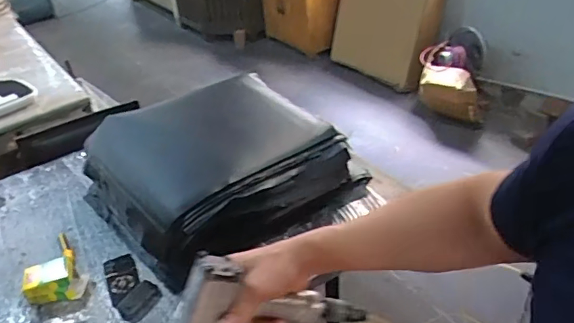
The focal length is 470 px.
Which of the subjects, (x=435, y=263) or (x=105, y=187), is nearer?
(x=435, y=263)

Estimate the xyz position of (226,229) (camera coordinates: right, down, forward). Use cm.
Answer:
(-15.4, 17.3, 120.0)

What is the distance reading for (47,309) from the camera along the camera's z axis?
121.5 centimetres

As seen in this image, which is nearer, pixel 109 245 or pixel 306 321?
pixel 306 321

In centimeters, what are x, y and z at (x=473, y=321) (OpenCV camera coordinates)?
(72.1, 62.0, 183.5)

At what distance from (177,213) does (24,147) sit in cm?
100.5

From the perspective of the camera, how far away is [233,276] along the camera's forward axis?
516 millimetres

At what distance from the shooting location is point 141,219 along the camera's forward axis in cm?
120.1

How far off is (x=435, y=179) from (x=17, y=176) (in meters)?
2.19

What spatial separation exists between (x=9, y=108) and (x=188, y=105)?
1.35 m

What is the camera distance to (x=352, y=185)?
4.821ft

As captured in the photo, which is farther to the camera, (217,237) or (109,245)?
(109,245)

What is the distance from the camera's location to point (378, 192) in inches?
58.51

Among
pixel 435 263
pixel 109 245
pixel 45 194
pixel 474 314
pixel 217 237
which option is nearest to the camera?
pixel 435 263

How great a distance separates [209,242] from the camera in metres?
1.17

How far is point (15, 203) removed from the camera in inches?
61.88

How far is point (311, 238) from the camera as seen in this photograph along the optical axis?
21.53 inches

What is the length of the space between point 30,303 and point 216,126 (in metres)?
0.67

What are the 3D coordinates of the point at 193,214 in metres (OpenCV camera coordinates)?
(-0.222, 0.125, 1.120)

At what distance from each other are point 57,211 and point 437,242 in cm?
135.8

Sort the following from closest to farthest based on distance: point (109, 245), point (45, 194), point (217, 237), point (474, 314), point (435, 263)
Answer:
point (435, 263)
point (217, 237)
point (109, 245)
point (45, 194)
point (474, 314)

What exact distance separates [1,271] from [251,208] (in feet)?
2.48

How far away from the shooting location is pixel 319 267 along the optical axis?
0.55 meters
